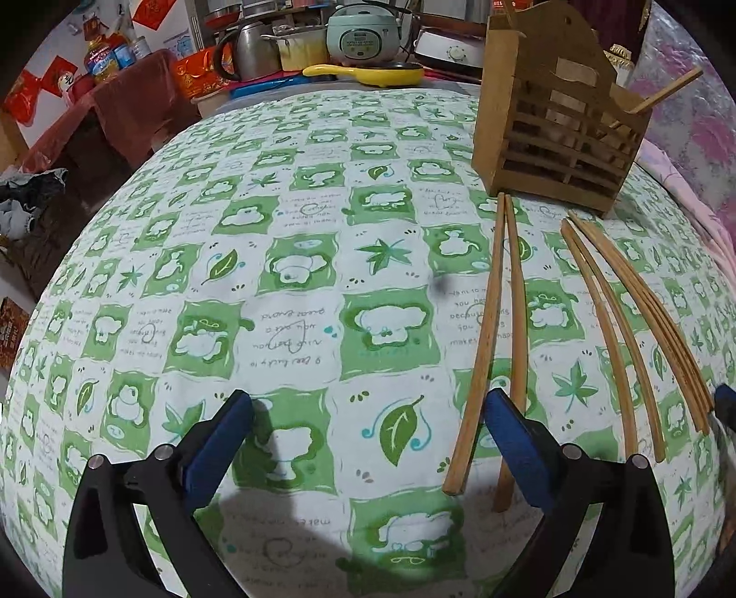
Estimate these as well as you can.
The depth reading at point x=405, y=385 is 11.7 cm.
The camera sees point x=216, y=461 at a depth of 7.3 cm.
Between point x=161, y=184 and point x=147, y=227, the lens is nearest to point x=147, y=227.
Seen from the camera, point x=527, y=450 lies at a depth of 7.2 cm.
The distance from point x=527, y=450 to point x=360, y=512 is 6.4 cm.
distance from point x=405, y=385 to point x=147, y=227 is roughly 24.8 cm
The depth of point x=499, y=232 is 17.0 cm.
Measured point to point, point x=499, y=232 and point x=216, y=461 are 19.6 cm apart.
